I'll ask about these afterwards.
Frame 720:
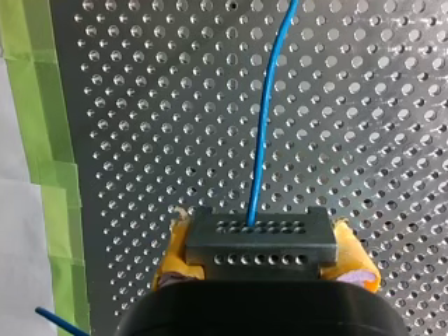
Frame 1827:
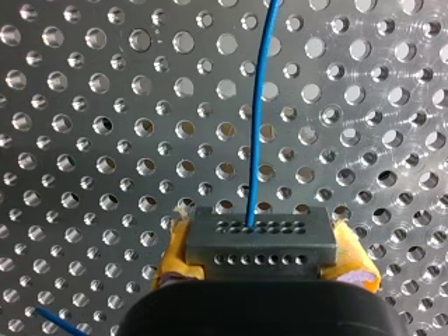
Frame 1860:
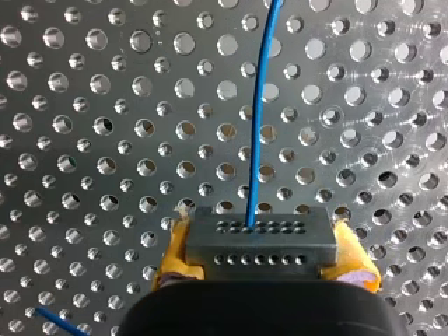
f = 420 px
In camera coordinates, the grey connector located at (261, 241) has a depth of 12.1 cm.
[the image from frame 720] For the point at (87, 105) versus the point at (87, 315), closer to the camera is the point at (87, 105).
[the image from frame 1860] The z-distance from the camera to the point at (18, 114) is 21.5 cm.
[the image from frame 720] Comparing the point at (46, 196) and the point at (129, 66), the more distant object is the point at (46, 196).
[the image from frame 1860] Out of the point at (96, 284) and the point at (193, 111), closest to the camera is the point at (193, 111).
